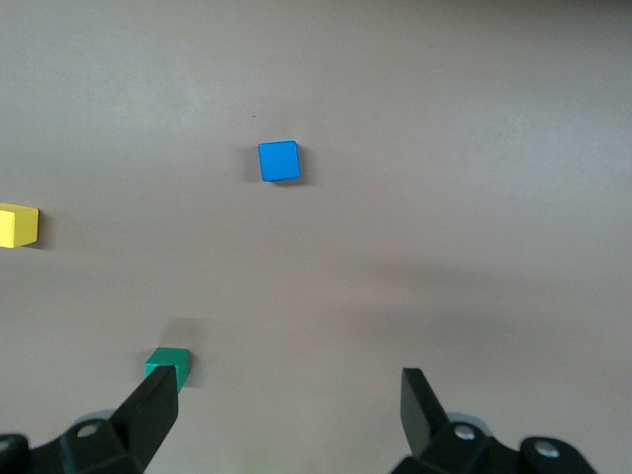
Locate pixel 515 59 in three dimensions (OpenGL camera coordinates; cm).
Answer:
(28.0, 25.4, -53.7)

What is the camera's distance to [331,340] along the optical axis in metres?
0.608

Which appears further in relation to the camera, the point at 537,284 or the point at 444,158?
the point at 537,284

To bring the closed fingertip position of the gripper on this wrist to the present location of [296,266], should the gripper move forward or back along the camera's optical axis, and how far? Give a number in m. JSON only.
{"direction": "forward", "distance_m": 0.419}

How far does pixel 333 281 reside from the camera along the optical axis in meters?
0.590

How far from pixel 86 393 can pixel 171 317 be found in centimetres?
19.3

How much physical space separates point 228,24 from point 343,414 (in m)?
0.618

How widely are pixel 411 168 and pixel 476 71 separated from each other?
0.162 m

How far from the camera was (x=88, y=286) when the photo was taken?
57.4 centimetres

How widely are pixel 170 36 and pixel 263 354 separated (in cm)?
48.1

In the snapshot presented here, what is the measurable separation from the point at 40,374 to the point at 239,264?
0.366 m

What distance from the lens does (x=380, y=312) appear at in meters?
0.603

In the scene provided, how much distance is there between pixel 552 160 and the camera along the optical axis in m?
0.568

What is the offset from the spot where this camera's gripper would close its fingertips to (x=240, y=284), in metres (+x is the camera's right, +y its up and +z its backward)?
(-0.108, -0.011, -0.421)

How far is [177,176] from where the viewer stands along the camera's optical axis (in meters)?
0.549

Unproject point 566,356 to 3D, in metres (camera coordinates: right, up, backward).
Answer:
(0.414, -0.198, -0.632)

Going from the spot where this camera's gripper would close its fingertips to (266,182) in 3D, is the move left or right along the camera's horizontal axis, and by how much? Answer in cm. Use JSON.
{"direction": "left", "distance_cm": 5.9}

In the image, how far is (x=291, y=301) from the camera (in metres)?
0.593

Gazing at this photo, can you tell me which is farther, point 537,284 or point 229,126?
point 537,284

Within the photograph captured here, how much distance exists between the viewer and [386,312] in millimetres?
603

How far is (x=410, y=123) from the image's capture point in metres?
0.549

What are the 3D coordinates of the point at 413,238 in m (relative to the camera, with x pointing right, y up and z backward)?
(0.144, 0.000, -0.582)

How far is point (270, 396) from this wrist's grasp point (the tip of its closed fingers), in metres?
0.505

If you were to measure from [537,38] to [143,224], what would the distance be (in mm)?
624
